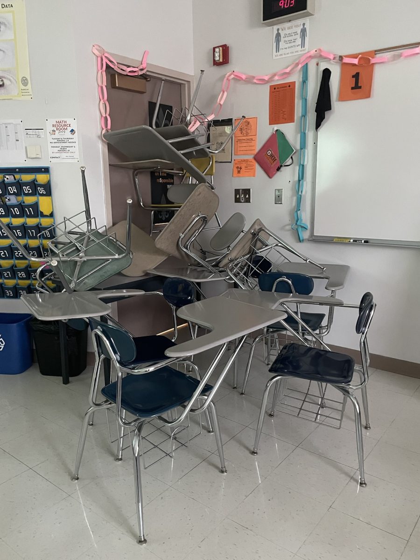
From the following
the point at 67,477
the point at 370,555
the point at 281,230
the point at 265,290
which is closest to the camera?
the point at 370,555

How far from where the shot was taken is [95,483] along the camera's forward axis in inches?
78.6

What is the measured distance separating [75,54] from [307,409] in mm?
2774

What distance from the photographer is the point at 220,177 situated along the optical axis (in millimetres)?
3824

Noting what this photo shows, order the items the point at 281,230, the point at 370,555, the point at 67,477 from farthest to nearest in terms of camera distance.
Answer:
the point at 281,230 > the point at 67,477 > the point at 370,555

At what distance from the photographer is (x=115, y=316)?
3.35 meters

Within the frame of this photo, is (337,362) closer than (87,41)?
Yes

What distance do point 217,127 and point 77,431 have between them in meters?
2.71

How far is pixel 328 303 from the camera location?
2.14 metres

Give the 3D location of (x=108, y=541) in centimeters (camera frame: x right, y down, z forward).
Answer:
(-40, 103, 167)

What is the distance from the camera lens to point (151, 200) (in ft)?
12.0

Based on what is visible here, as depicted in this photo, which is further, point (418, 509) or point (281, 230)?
point (281, 230)

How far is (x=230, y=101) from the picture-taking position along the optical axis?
365 centimetres

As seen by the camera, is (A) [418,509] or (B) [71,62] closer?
(A) [418,509]

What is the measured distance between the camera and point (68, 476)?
80.8 inches

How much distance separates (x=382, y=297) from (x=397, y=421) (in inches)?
37.4

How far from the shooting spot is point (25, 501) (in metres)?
1.90

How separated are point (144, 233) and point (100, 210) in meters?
0.37

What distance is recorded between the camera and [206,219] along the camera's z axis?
2891 mm

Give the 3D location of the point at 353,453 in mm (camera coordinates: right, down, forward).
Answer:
(745, 900, 2193)

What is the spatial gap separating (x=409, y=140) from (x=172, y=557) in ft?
9.01

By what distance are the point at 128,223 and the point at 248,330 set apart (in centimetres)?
133

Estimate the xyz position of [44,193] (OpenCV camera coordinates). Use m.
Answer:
(-1.20, -0.62, 3.06)
